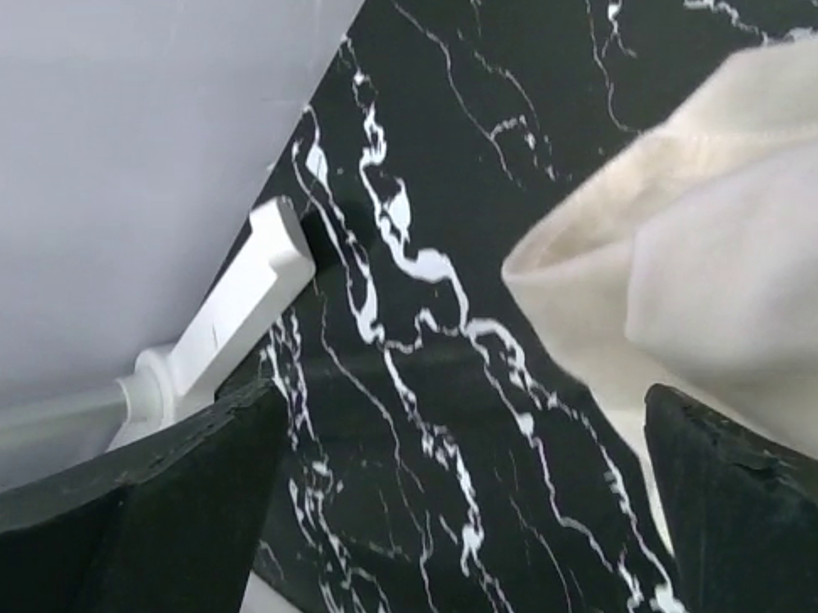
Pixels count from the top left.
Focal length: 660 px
On which side, left or right, of the fingers is the cream cloth located at (791, 255)? right
